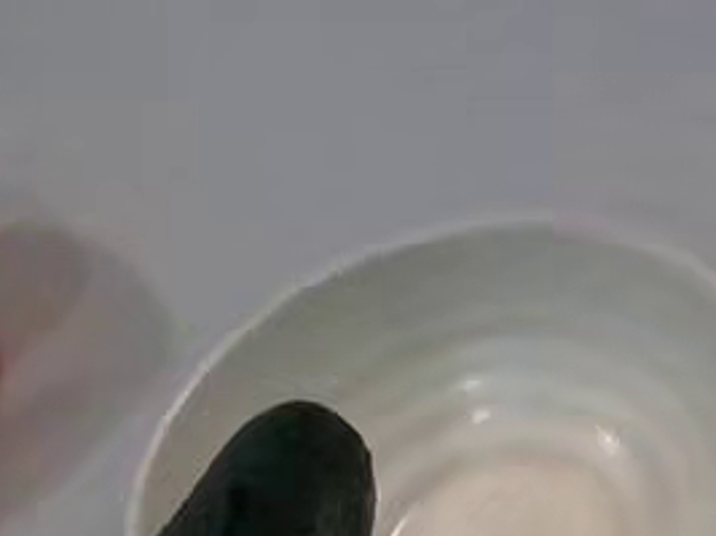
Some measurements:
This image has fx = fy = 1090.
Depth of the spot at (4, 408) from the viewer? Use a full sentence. The z-distance from the camera to the spot at (4, 408) is 38.0 centimetres.
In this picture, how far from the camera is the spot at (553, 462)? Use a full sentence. The z-distance from the camera to the spot at (553, 462) is 28.1 centimetres.
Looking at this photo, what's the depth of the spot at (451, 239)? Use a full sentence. The spot at (451, 239) is at a depth of 28.9 centimetres.
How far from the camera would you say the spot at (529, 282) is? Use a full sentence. The distance between the lens and the spot at (529, 282) is 29.0 centimetres.
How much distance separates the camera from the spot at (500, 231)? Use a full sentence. From the lens, the spot at (500, 231) is about 28.5 centimetres away.
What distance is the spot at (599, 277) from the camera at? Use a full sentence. In this image, the depth of the spot at (599, 277) is roughly 27.8 centimetres.
